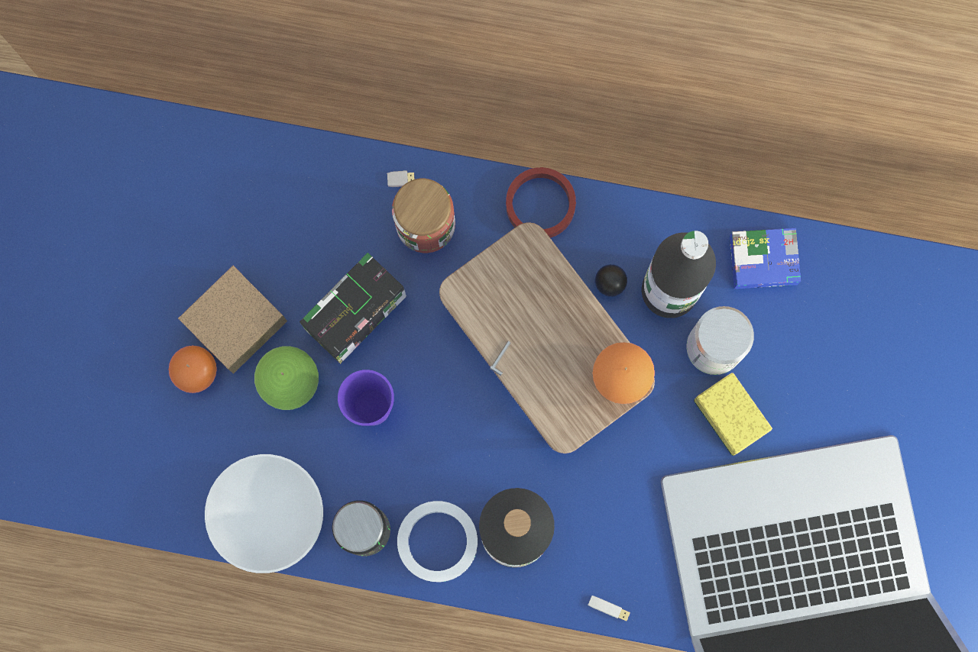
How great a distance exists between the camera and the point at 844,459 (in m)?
2.237

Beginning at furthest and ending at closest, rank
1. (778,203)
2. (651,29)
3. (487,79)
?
(778,203), (487,79), (651,29)

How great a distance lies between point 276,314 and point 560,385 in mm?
382

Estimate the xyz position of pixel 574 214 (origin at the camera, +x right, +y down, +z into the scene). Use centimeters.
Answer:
(11.4, -15.0, 230.3)

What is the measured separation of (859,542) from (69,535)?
153.5 centimetres

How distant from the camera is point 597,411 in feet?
7.105

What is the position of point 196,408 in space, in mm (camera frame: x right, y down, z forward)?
(-384, 109, 2265)

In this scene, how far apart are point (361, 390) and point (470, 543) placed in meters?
0.244

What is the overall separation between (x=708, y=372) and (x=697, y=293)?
0.167m

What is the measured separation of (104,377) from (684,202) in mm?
804

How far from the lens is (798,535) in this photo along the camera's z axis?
2221 mm

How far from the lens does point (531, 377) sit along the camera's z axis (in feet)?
7.129

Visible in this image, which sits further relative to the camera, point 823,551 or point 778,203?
point 778,203

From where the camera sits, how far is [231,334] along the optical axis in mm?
2232

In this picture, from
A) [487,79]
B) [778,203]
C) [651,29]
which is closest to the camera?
[651,29]

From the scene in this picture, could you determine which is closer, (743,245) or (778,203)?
(743,245)

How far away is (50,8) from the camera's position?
8.426 feet

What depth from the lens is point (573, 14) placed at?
2.167 m

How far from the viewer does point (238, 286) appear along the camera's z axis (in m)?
2.242

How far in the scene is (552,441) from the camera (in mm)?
2160

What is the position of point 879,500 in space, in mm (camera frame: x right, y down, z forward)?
(504, 226, 2228)

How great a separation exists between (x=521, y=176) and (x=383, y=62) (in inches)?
14.15
